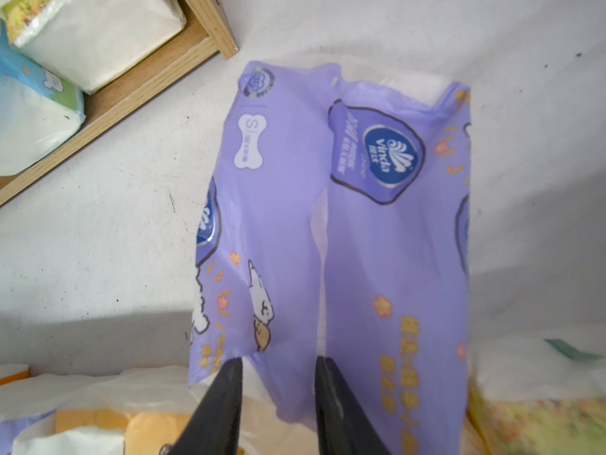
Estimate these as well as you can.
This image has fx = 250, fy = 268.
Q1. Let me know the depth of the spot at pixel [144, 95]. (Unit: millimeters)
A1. Around 173 millimeters

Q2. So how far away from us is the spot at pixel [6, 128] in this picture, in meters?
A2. Around 0.14 meters

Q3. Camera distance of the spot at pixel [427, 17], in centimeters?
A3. Around 15 centimeters

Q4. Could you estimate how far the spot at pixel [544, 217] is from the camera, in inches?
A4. Around 5 inches

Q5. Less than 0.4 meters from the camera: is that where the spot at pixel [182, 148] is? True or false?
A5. True

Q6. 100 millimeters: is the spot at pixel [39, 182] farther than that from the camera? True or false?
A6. True

